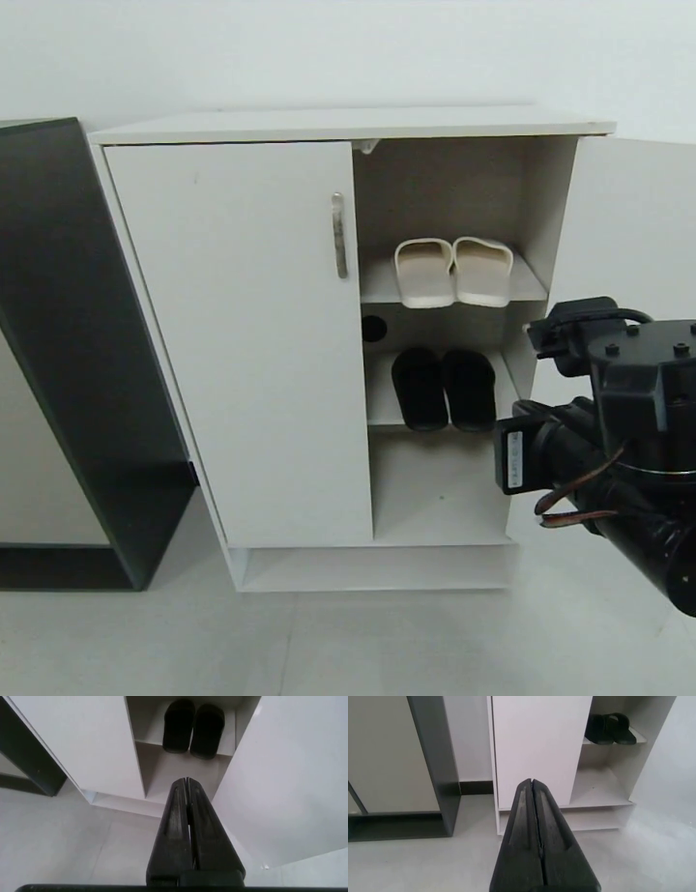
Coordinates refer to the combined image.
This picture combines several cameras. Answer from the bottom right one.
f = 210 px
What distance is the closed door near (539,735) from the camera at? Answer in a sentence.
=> That's 0.519 m.
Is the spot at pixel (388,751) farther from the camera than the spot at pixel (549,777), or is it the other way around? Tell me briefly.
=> the spot at pixel (549,777)
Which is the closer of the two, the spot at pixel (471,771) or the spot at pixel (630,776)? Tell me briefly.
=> The spot at pixel (630,776).
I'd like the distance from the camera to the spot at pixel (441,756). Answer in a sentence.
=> It's roughly 0.636 m from the lens.
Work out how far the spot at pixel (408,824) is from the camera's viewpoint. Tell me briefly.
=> Approximately 0.721 m.
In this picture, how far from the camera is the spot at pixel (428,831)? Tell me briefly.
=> Maybe 0.712 m.
